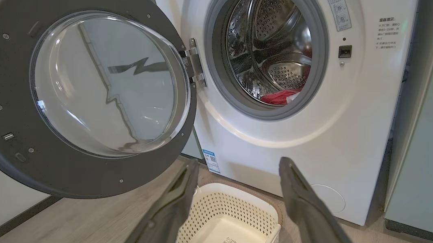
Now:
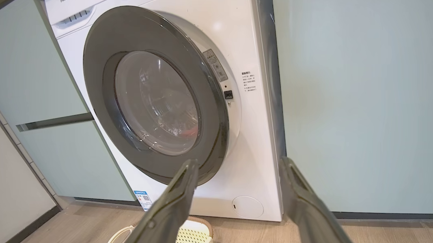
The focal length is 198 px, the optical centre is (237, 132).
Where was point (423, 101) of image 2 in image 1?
out of view
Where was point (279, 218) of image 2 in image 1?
[362, 222]
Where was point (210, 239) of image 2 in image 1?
[279, 226]
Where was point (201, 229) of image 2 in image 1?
[269, 211]
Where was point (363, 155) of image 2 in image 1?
out of view
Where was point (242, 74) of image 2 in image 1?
[380, 21]
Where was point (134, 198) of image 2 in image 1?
[202, 156]
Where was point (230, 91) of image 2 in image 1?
[349, 47]
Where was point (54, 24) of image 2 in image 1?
out of view
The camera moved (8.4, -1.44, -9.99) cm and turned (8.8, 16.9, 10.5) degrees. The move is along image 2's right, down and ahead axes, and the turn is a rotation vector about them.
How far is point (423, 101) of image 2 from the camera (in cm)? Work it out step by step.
Match in image 1: out of view, so can't triangulate
Estimated depth ~ 43.1 cm
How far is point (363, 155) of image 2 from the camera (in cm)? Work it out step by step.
Match in image 1: out of view, so can't triangulate
Estimated depth ~ 52.0 cm
